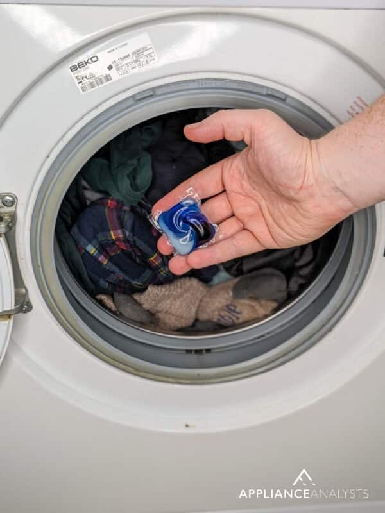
(1) What's the distance from my viewpoint to the detergent pod? In cm, please.
Solution: Depth: 70.7 centimeters.
(2) Set the gripper width for the detergent pod: how wide is it? In cm, please.
Solution: Approximately 4.5 centimeters.
